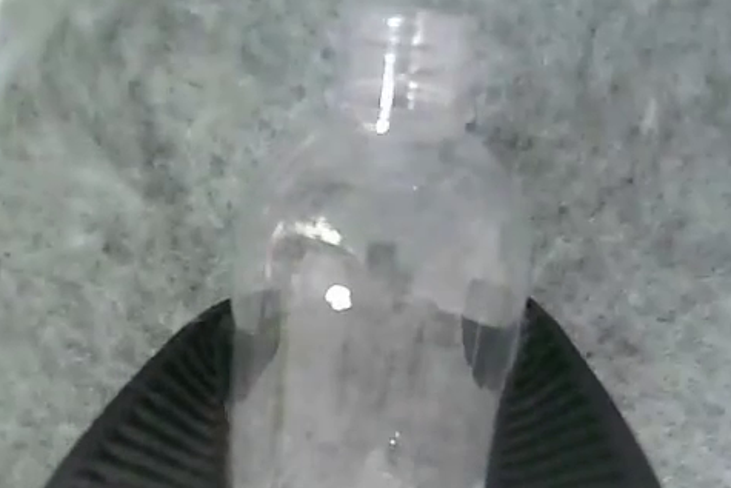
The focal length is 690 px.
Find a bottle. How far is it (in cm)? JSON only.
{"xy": [383, 231], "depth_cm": 12.3}
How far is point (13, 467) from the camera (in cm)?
14.2
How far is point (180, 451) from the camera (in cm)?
9.0
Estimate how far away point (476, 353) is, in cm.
12.9
